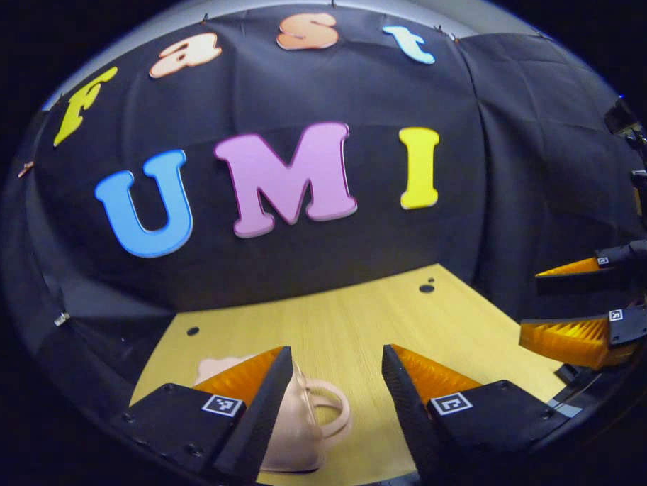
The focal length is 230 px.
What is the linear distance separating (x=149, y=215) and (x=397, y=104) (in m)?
0.796

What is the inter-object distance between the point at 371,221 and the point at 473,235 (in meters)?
0.437

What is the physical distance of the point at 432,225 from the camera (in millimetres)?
684

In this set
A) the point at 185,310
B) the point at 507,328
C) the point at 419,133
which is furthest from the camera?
the point at 185,310

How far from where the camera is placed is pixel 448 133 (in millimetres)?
568

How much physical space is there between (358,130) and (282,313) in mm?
668

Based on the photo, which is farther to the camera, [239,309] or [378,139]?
[239,309]

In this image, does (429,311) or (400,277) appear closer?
(429,311)

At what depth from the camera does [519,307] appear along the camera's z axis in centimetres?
62.9

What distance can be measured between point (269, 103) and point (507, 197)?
33.62 inches

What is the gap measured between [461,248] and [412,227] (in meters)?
0.263

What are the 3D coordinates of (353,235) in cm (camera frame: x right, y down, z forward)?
(8.8, -2.6, 65.1)

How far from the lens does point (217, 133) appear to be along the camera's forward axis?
0.475 m

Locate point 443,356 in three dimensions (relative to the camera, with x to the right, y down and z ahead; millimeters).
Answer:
(268, 292, 399)

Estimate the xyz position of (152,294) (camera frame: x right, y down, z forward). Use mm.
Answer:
(-621, 207, 629)

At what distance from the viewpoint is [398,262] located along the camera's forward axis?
0.720m

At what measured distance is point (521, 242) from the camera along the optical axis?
23.80 inches

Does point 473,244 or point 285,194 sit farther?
point 473,244

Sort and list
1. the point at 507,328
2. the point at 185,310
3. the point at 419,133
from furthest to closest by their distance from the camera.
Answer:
the point at 185,310 > the point at 419,133 > the point at 507,328

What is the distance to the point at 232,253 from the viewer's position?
610mm

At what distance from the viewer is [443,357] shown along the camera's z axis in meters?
0.396

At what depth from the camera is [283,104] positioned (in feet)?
1.568

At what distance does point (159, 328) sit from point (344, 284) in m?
0.787
